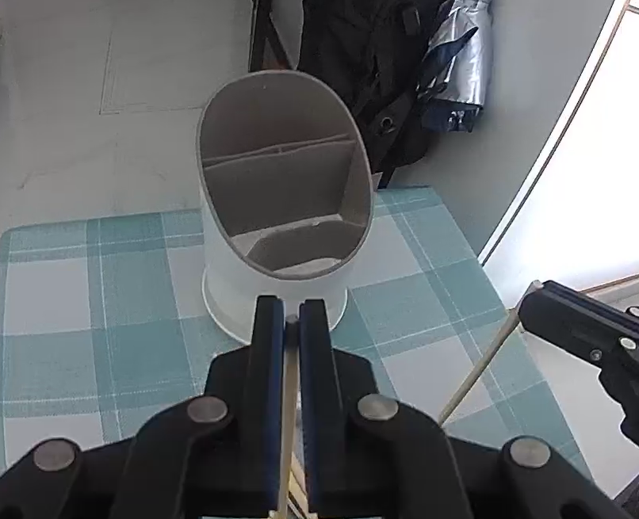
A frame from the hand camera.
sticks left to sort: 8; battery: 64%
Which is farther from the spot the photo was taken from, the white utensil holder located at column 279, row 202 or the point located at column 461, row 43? point located at column 461, row 43
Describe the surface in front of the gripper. A table with a checked cloth
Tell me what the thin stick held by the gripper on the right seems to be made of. Wood or bamboo
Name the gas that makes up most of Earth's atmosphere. Nitrogen makes up most of Earth's atmosphere.
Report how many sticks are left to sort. There are 8 sticks left to sort.
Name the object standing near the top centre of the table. A white divided utensil holder
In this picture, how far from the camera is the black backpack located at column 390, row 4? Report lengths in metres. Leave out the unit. 0.478
